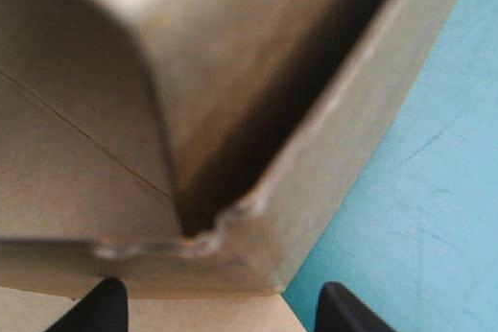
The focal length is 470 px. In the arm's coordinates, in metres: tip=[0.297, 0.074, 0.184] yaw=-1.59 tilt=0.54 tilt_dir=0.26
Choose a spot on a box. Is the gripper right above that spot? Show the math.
Box: at (68, 164)
Spot straight below the gripper: (251, 292)
Offset right in the image ≈ -0.101 m
Offset up in the image ≈ 0.065 m
Image right, in the arm's axes = (cos(yaw), sin(yaw)) = (cos(-1.59), sin(-1.59)) = (-0.019, -1.000)
Image up, in the arm's axes = (-sin(yaw), cos(yaw)) = (1.000, -0.019)
Move = offset right · image right + offset up · image up = -0.101 · (-0.019, -1.000) + 0.065 · (1.000, -0.019) = (0.067, 0.100) m
Target = tip + move = (0.297, 0.074) + (0.067, 0.100) = (0.364, 0.174) m
Length of the move = √(0.067² + 0.100²) = 0.120 m
Lined up (within 0.02 m)? 0.120 ≥ 0.02, so no
